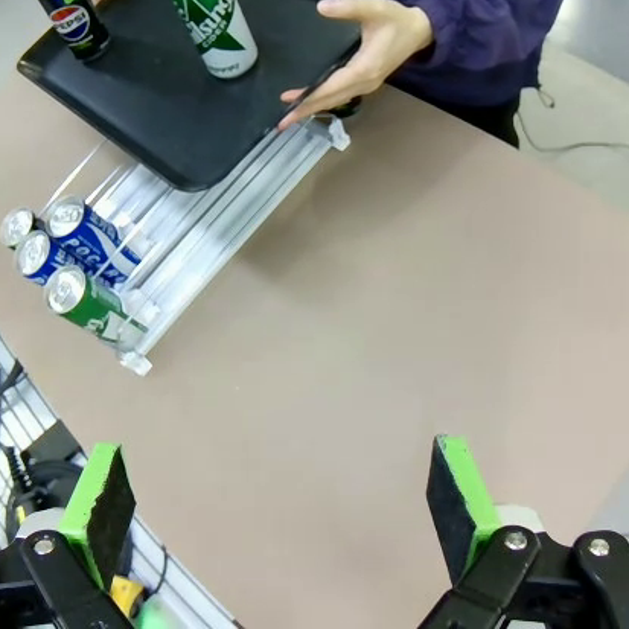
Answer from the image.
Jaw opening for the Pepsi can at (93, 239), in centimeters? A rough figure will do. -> Approx. 5 cm
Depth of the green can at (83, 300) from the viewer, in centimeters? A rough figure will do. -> Approx. 52 cm
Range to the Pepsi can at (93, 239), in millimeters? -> Approx. 586 mm
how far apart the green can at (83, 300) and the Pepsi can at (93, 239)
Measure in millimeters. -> Approx. 93 mm
